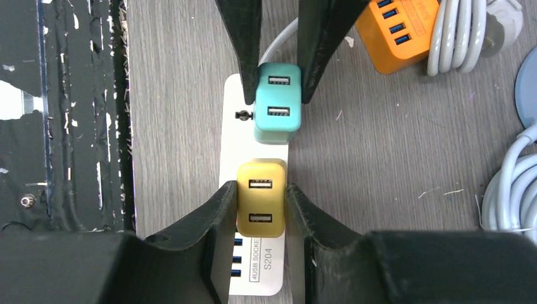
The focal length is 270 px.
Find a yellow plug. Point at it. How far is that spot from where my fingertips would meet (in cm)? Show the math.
Where the fingertips would meet: pixel (259, 188), depth ≈ 14.9 cm
Yellow plug: pixel (260, 198), depth ≈ 14.1 cm
Forward = object depth - fingertip depth = 14.1 - 14.9 = -0.8 cm
Right of the fingertips ≈ 0.1 cm
Down from the fingertips ≈ 0.4 cm
Distance = √(forward² + right² + down²) = √((-0.8)² + 0.1² + 0.4²) = 0.9 cm
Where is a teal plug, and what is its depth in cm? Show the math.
Location: (277, 104)
Opposite edges: (254, 102), (301, 104)
Size in pixels = √((301 - 254)² + (104 - 102)²) = 47 px
Physical size ≈ 2.6 cm
Distance from the camera = focal length · physical size / size in pixels = 270 · 2.6 / 47 = 14.9 cm
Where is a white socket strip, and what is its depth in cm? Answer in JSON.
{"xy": [254, 272], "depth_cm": 18.8}
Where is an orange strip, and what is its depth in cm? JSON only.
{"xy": [395, 26], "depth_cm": 20.3}
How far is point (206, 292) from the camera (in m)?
0.07
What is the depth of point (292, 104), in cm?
15.3
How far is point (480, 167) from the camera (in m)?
0.23
